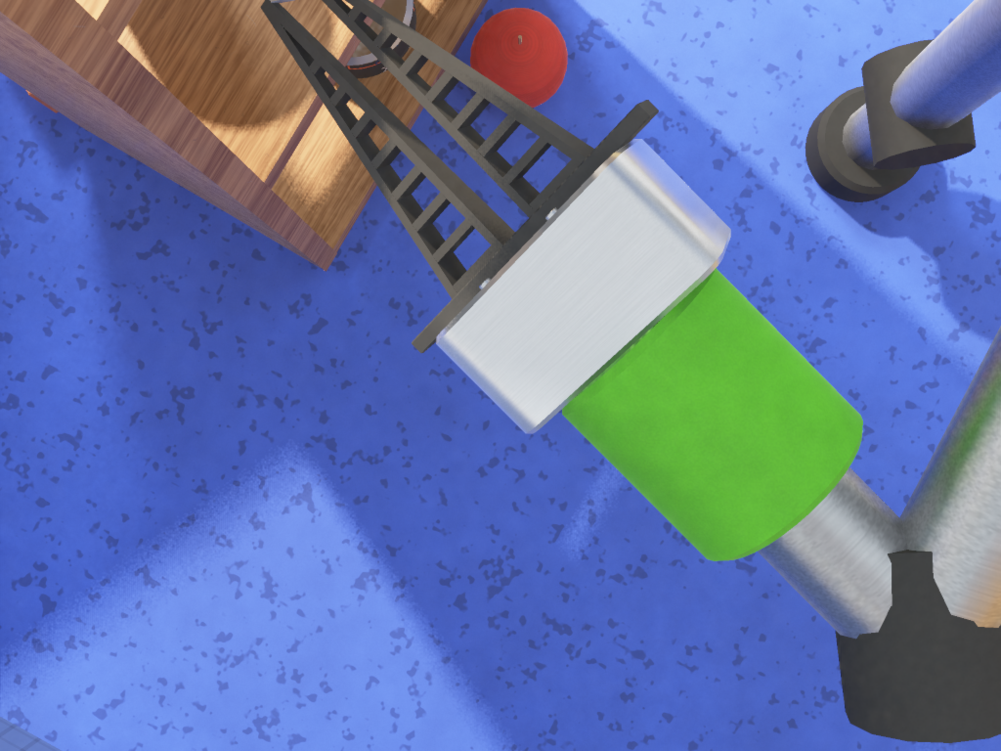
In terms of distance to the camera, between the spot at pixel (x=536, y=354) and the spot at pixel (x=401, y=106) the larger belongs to the spot at pixel (x=401, y=106).
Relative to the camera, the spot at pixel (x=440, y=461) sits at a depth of 70cm.
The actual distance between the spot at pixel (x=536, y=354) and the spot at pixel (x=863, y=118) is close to 41cm.
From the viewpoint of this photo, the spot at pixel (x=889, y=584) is 33cm away.
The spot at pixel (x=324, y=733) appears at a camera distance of 69cm.
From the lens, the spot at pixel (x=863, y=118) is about 63cm away.
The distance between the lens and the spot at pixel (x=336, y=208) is 69cm.
